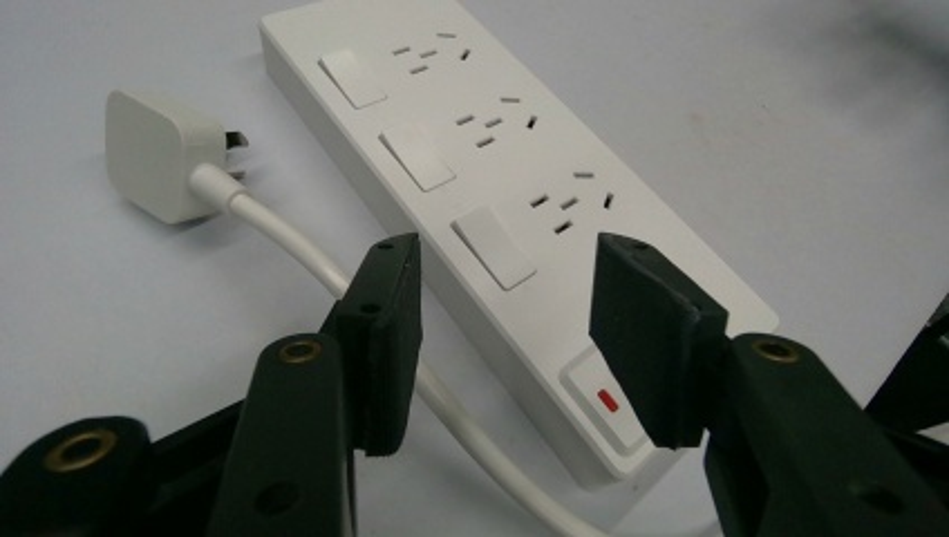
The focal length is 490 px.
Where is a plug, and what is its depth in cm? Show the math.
Location: (168, 142)
Edge pixels: (171, 222), (176, 104)
Size in pixels = sqrt((176 - 171)**2 + (222 - 104)**2) = 118 px
Physical size ~ 3.8 cm
Distance from the camera = focal length * physical size / size in pixels = 490 * 3.8 / 118 = 15.8 cm
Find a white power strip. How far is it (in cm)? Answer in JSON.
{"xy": [480, 168], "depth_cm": 17.3}
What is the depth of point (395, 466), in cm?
14.4
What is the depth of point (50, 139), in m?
0.18
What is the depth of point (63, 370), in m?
0.14
